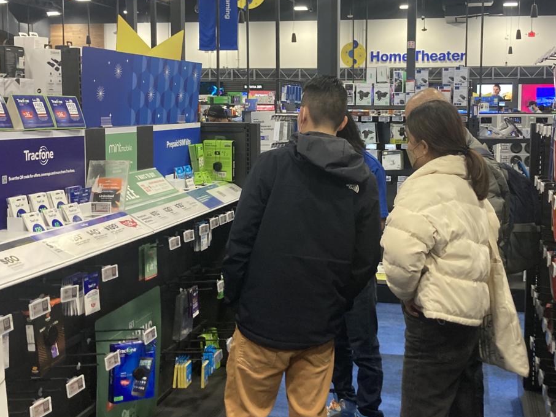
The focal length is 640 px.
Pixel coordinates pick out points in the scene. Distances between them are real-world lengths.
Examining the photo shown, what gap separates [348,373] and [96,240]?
2.01 metres

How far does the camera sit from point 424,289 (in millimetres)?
2313

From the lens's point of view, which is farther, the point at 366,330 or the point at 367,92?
the point at 367,92

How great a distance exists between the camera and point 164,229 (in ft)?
9.49

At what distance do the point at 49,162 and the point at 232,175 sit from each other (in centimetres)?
163

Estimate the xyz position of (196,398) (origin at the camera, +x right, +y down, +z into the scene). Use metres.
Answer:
(-0.45, 1.06, 3.65)

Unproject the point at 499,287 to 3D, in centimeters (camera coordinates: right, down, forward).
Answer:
(90, 32, 252)

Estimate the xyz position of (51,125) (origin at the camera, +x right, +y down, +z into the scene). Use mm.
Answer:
(-946, -352, 2770)

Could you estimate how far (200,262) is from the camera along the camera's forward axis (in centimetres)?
392

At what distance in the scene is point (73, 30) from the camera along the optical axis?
26136 millimetres

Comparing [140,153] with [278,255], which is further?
[140,153]

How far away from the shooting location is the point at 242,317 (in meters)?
2.61

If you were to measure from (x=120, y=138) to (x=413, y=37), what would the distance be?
14947mm

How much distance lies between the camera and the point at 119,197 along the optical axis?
290 cm

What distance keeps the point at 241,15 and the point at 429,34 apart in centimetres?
730

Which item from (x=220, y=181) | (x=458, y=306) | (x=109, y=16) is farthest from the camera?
(x=109, y=16)

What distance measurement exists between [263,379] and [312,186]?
82cm

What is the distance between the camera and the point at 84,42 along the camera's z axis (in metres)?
26.5

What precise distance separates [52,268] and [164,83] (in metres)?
2.02

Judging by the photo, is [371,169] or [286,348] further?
[371,169]

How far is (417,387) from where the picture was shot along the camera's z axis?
242 centimetres

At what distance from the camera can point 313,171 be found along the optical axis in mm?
2514

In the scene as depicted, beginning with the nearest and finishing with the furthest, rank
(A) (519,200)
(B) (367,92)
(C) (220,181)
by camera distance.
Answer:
(A) (519,200) → (C) (220,181) → (B) (367,92)
